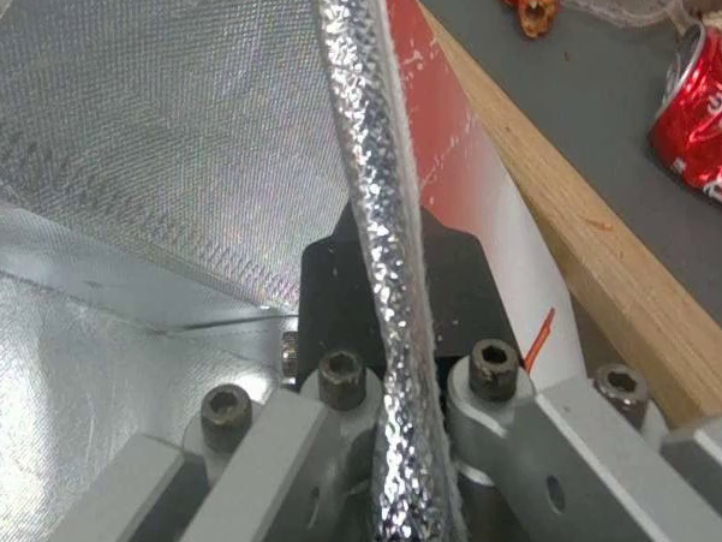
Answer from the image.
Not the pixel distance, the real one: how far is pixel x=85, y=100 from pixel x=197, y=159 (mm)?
35 millimetres.
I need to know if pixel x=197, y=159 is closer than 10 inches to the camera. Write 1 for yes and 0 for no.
1
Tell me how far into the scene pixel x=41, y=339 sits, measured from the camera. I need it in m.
0.239 metres.
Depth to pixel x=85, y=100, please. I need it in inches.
6.2 inches.
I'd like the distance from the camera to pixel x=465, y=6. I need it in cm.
39.3 centimetres.
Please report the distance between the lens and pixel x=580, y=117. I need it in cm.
31.9 centimetres.
